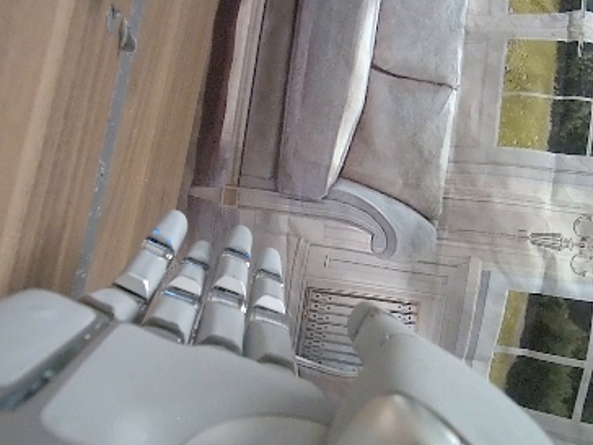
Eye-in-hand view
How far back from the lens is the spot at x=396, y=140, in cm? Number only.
57.8

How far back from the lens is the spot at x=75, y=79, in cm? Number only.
19.0

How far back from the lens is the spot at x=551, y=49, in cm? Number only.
59.4

